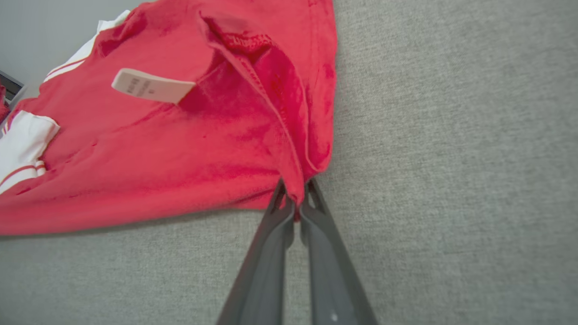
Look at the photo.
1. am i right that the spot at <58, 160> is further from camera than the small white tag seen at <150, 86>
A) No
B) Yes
B
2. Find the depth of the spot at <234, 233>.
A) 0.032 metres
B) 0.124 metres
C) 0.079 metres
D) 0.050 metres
B
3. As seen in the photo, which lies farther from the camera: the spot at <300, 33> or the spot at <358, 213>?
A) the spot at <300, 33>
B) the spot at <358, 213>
A
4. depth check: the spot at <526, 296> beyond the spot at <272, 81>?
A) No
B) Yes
A
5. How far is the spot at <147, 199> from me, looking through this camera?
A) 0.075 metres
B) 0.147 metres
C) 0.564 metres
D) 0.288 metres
B
